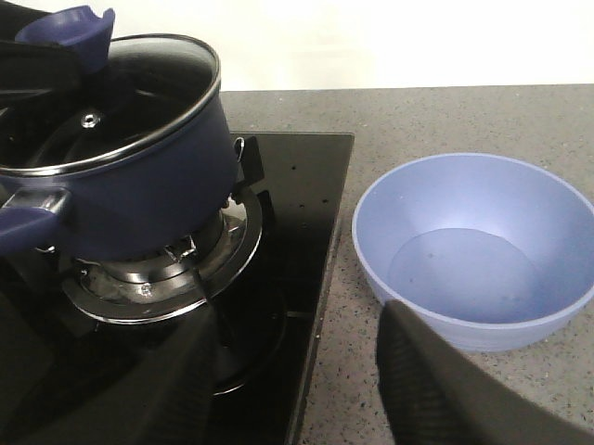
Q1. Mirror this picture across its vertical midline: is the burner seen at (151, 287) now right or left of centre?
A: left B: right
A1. B

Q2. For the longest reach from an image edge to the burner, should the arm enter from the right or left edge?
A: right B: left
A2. A

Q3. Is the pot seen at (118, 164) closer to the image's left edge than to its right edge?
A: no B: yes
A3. B

